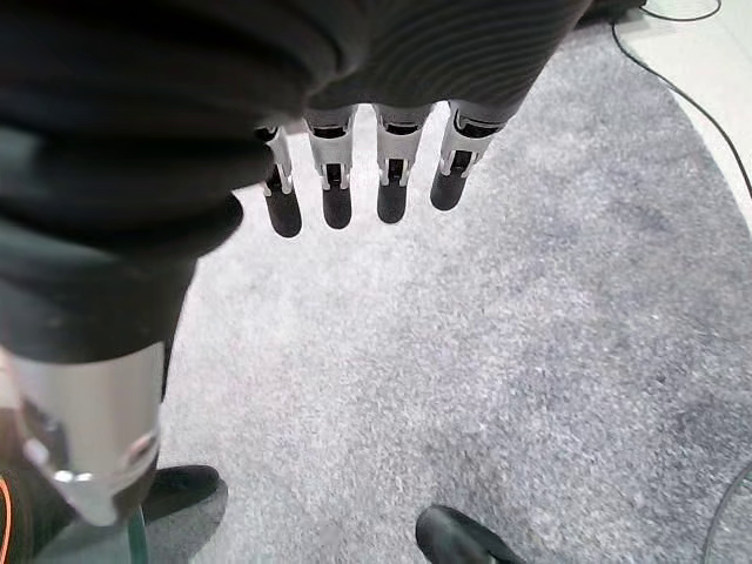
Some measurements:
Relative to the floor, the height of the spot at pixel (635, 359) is 0 millimeters.
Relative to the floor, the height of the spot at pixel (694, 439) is 0 millimeters.
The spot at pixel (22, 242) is 556 millimeters above the floor.
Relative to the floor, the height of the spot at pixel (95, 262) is 550 millimeters.
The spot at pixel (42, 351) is 545 millimeters above the floor.
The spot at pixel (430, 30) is 541 millimeters above the floor.
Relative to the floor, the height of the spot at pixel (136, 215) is 550 millimeters.
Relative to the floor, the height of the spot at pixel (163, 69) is 560 millimeters.
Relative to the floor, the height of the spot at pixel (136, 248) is 548 millimeters.
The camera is 575 millimeters above the floor.
